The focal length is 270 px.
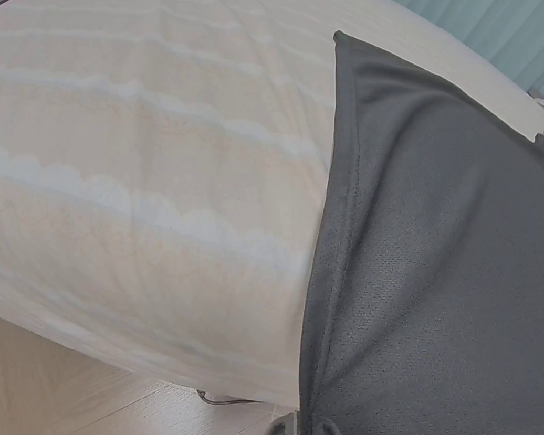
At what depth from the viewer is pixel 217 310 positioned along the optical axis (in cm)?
12.4

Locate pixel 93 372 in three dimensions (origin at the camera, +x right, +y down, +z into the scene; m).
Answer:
(-0.336, 0.258, 0.396)

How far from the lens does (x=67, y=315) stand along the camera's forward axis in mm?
163

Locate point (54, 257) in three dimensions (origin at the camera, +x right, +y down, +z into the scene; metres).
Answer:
(-0.114, 0.015, 0.122)

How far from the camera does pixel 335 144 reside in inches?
7.04

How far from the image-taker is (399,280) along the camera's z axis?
13.2 centimetres

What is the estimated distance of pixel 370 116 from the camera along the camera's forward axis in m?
0.196

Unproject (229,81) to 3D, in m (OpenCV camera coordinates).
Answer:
(-0.033, -0.103, 0.203)

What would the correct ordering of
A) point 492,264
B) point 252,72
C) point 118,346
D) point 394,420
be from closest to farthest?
1. point 394,420
2. point 492,264
3. point 118,346
4. point 252,72

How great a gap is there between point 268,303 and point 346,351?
4.4 cm

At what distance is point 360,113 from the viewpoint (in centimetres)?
19.7

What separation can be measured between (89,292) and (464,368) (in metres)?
0.217

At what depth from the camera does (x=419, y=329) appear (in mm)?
124

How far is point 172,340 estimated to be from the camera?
145 millimetres

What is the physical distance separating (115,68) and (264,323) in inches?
8.14

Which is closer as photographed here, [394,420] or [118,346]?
[394,420]

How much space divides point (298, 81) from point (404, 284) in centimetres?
18.6

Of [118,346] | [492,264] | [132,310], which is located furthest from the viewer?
[118,346]

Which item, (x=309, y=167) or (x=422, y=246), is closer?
(x=422, y=246)

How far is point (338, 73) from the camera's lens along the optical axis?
0.247 m

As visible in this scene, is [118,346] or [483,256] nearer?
[483,256]

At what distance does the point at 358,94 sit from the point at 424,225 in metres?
0.124

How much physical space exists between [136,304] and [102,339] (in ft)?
0.344
